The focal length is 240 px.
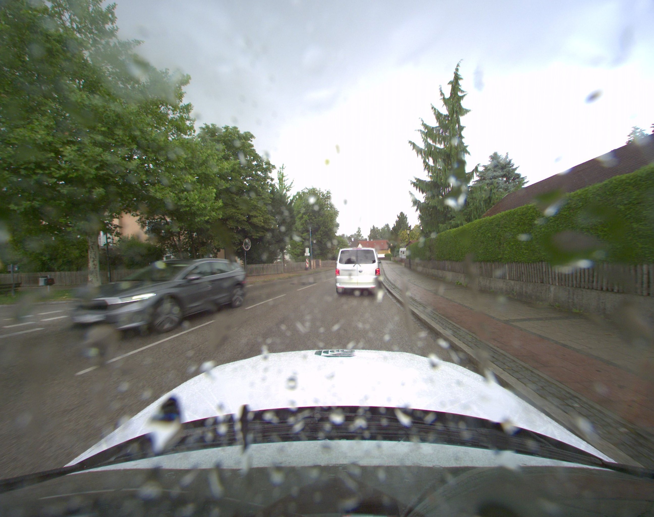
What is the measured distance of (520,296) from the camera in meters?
7.02

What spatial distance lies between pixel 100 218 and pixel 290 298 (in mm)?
9448

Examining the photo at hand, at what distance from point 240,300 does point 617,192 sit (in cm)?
943

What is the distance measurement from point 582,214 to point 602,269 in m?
1.17

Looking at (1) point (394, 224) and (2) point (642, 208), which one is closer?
(2) point (642, 208)

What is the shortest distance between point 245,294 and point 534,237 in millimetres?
8637

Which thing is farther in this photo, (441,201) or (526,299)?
(441,201)

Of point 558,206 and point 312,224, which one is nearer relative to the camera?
point 558,206

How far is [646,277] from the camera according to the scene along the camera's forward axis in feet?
13.6

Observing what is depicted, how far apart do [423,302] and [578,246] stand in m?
3.69

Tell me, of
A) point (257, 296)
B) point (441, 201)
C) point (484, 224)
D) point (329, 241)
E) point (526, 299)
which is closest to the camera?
point (526, 299)

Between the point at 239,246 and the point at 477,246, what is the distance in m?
16.7

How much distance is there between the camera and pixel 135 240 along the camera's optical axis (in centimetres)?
2026

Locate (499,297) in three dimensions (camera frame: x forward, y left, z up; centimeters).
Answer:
(748, -514, -122)

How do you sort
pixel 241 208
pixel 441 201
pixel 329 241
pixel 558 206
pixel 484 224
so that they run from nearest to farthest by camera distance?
pixel 558 206
pixel 484 224
pixel 441 201
pixel 241 208
pixel 329 241

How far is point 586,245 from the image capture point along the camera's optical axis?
5.11 m

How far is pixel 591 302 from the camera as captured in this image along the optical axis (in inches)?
197

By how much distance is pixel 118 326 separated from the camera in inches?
208

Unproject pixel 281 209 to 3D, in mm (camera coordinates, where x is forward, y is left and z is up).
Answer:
(21539, 4383, 4122)

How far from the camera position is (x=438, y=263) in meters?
14.3

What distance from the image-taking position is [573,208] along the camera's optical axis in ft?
17.6

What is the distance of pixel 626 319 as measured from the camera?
4.38 m

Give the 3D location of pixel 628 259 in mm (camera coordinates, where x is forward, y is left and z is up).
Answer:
(4383, -5311, -49)
